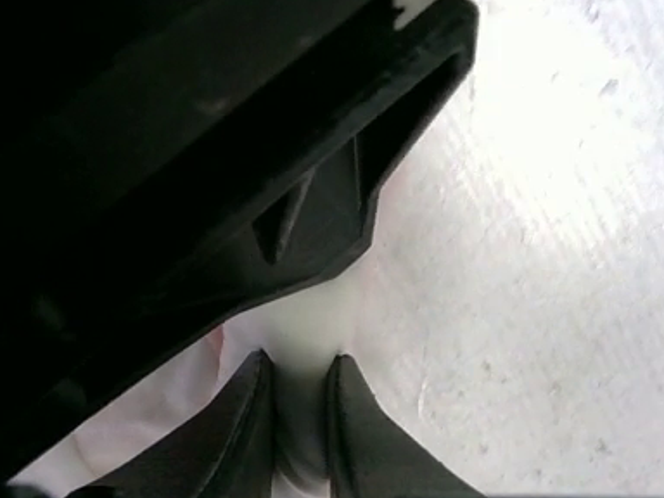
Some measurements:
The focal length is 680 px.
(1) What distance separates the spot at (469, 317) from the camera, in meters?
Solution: about 0.172 m
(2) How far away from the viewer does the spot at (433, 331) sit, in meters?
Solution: about 0.172 m
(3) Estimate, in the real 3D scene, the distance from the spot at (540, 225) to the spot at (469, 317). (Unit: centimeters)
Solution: about 2.9 cm
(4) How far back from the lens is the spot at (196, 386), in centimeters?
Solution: about 16.1 cm
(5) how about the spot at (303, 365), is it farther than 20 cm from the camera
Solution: no
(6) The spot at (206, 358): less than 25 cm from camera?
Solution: yes
